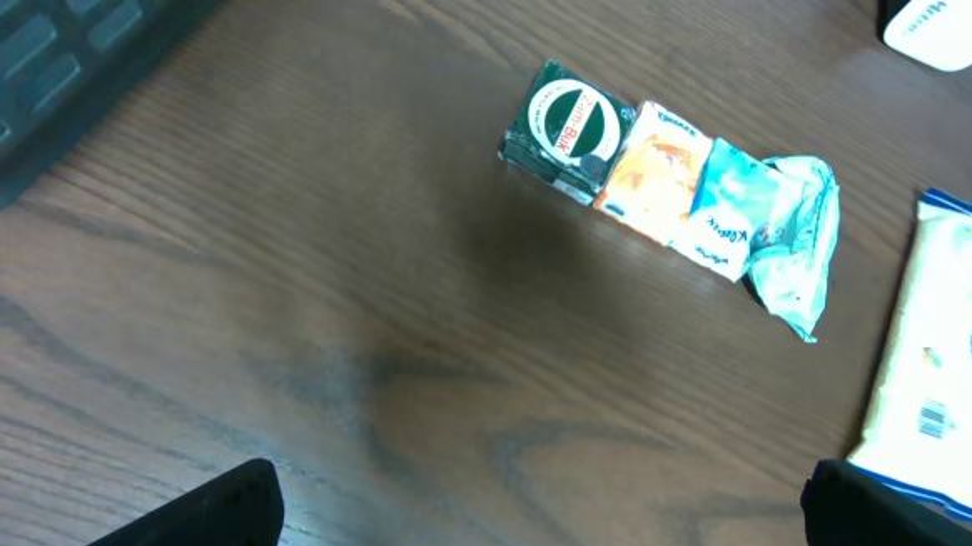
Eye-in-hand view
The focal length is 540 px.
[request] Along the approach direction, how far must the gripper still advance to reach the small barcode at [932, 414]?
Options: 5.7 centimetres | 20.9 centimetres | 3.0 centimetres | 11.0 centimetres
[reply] 20.9 centimetres
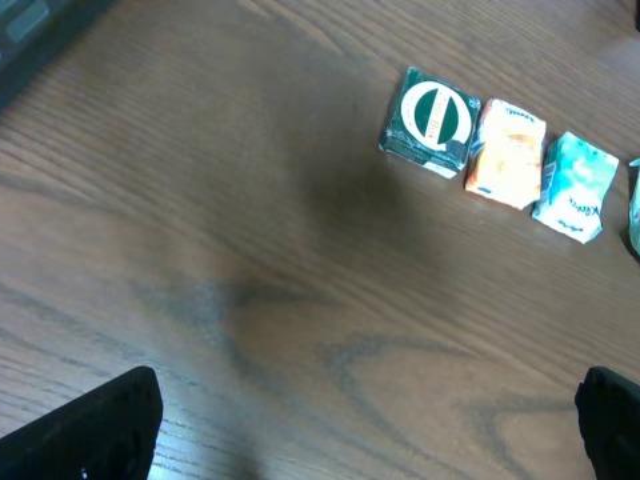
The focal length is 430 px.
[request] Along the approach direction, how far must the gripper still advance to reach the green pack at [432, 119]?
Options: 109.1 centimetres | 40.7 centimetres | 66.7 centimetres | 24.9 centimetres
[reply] 24.9 centimetres
